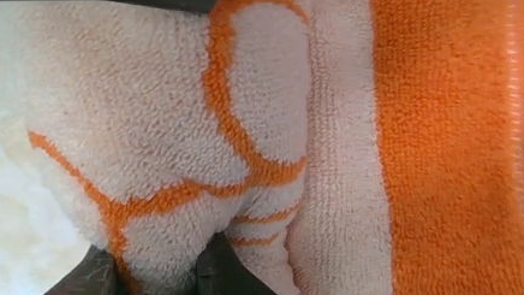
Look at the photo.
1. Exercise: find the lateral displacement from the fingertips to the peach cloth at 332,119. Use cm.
Right 4.8 centimetres
